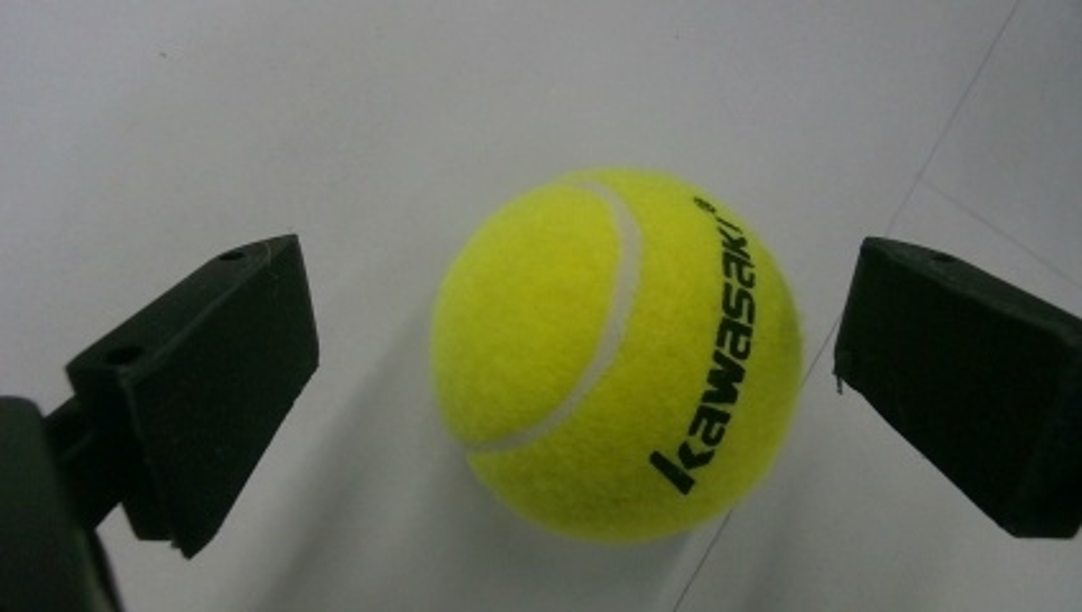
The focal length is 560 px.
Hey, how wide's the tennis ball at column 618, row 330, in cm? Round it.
About 6 centimeters across.

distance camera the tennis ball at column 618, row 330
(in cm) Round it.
About 7 centimeters from the camera.

